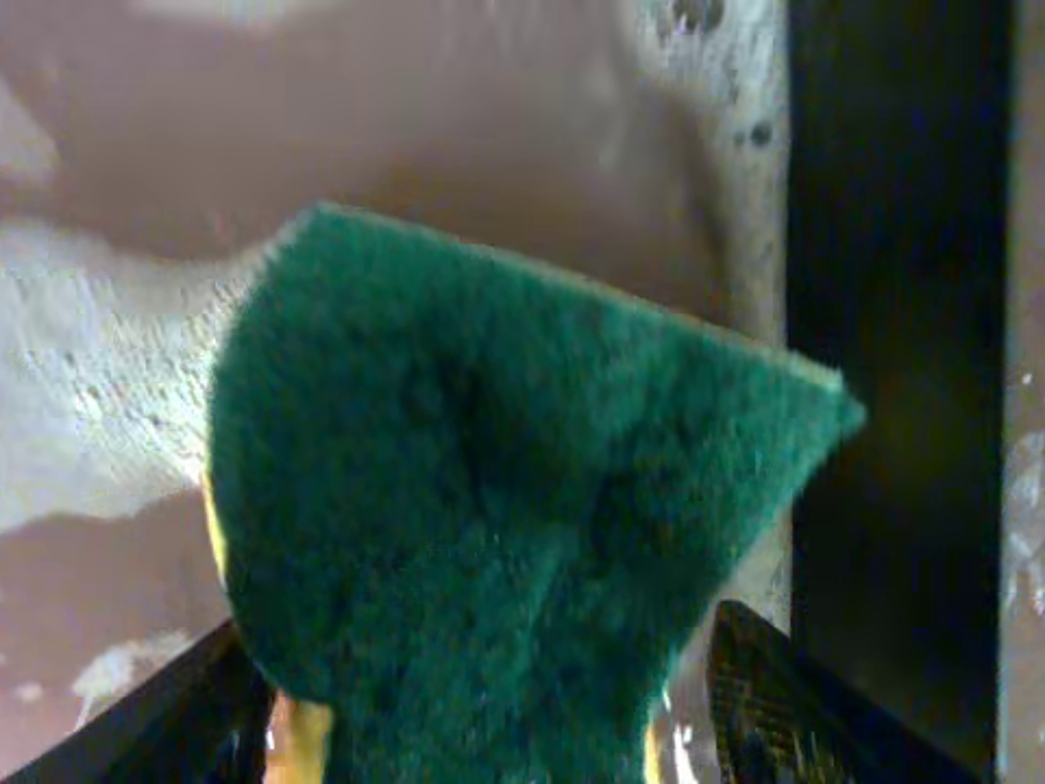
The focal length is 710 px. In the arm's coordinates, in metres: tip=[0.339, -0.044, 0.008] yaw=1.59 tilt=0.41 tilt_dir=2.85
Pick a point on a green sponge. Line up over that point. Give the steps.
Green sponge: at (510, 454)
Going straight down, the gripper lands at: (490, 644)
Offset right in the image: about 0.001 m
Offset up in the image: about 0.027 m
Image right, in the arm's axes = (cos(yaw), sin(yaw)) = (cos(1.59), sin(1.59)) = (-0.019, 1.000)
Image up, in the arm's axes = (-sin(yaw), cos(yaw)) = (-1.000, -0.019)
Move = offset right * image right + offset up * image up = 0.001 * (-0.019, 1.000) + 0.027 * (-1.000, -0.019) = (-0.027, 0.000) m
New position = tip + move = (0.339, -0.044) + (-0.027, 0.000) = (0.312, -0.044) m
Distance to move = sqrt((-0.027)^2 + 0.000^2) = 0.027 m
Lined up already (within 0.02 m)? 0.027 >= 0.02, so no
